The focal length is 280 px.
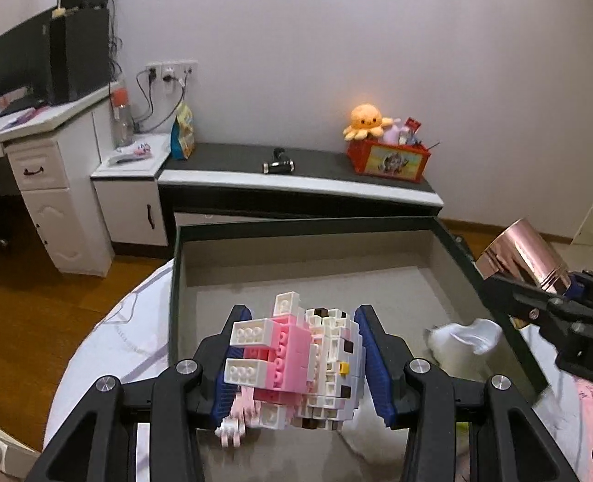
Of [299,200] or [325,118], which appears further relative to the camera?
[325,118]

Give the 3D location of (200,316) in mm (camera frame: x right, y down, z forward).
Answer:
(-84, 66, 232)

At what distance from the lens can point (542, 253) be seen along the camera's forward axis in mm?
115

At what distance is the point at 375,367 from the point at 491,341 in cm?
17.5

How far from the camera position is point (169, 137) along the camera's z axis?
44.58 inches

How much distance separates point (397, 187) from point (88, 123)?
1.293m

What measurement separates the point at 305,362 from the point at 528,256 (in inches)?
5.07

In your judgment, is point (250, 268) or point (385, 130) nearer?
point (250, 268)

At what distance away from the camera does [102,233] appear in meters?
1.033

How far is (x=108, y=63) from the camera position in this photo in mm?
842

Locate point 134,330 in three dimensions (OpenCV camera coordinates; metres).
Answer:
(-0.142, 0.079, 0.211)

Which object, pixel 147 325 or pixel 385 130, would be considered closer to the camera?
pixel 147 325

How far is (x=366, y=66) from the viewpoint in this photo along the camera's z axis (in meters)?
1.056

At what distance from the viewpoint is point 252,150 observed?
4.013 ft

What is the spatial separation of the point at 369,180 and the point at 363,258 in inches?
35.92

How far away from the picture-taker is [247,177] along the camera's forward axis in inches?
40.75

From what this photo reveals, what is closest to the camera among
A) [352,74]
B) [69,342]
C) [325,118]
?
[69,342]

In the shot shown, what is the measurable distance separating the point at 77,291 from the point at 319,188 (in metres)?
1.143

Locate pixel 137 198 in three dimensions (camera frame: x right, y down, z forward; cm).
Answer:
(-62.5, -16.7, 98.0)

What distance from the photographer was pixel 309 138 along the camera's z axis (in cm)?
127.6

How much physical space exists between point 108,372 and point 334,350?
20.1 cm

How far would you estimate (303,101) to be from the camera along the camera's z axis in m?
1.156

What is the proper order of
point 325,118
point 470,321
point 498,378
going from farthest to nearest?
point 325,118
point 470,321
point 498,378
